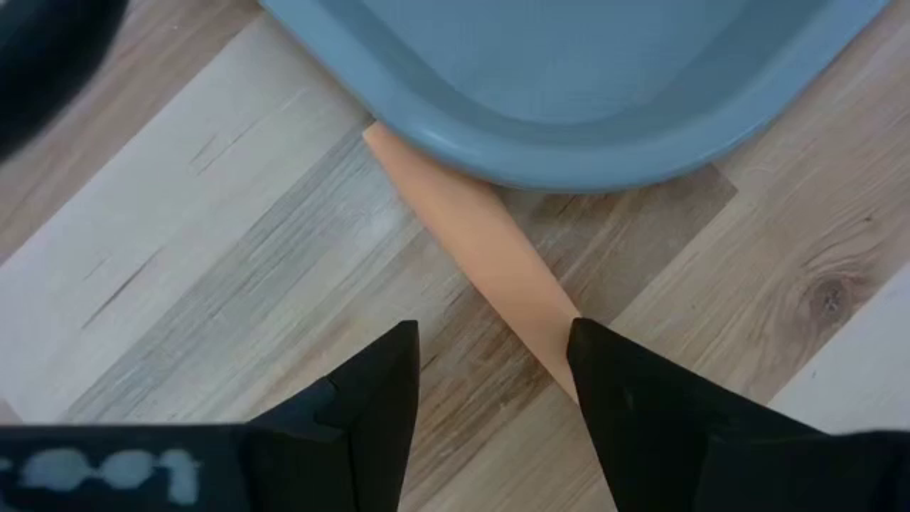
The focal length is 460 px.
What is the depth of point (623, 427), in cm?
8.1
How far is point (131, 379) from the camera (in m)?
0.124
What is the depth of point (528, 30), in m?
0.127
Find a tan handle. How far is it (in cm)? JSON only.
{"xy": [484, 249], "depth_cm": 12.3}
